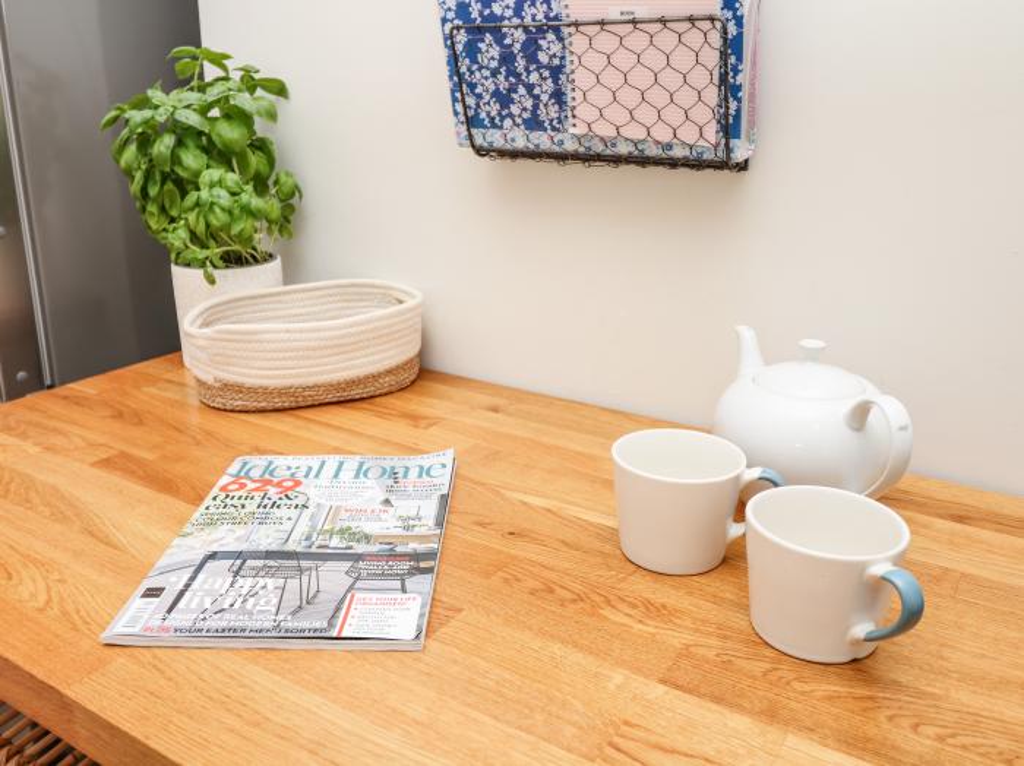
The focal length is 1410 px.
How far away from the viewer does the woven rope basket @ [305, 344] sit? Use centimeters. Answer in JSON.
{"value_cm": 132.1}
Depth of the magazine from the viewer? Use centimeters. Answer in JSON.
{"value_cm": 105.6}
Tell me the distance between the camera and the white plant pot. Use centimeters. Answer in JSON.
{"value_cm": 144.6}
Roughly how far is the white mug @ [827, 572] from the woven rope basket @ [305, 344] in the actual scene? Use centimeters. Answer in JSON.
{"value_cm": 59.1}
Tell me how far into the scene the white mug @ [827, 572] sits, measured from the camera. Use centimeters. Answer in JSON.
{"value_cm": 91.6}
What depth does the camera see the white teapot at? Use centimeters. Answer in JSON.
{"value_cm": 105.1}
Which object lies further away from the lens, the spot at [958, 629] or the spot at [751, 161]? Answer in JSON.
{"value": "spot at [751, 161]"}
